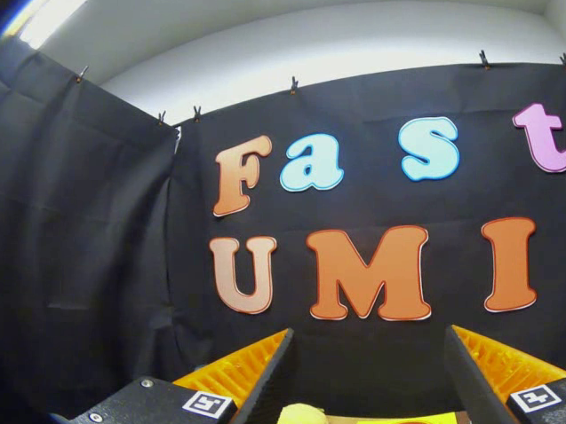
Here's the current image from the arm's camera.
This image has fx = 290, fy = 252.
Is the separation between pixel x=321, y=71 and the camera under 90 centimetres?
No.
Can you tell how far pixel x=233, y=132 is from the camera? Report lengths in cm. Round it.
125 centimetres.
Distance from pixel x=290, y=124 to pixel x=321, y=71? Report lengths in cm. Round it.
The distance is about 50 centimetres.
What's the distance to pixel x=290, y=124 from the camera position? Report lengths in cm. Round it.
Approximately 109 centimetres.
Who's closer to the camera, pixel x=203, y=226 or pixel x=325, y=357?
That would be pixel x=325, y=357.
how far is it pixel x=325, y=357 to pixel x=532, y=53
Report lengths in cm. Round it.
182 centimetres
